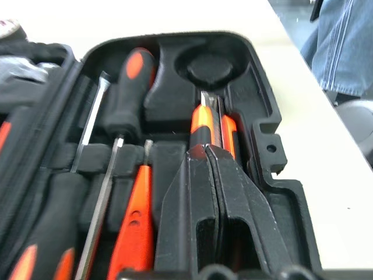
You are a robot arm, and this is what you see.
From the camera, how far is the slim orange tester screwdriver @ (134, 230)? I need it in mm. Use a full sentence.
The distance from the camera to the slim orange tester screwdriver @ (134, 230) is 101 mm.
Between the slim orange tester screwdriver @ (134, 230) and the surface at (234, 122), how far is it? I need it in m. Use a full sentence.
The slim orange tester screwdriver @ (134, 230) lies at a distance from the surface at (234, 122) of about 0.082 m.
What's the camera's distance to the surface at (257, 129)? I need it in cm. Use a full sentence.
The distance between the lens and the surface at (257, 129) is 12.4 cm.
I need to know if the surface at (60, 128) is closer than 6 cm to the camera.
no
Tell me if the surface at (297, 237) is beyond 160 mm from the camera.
no
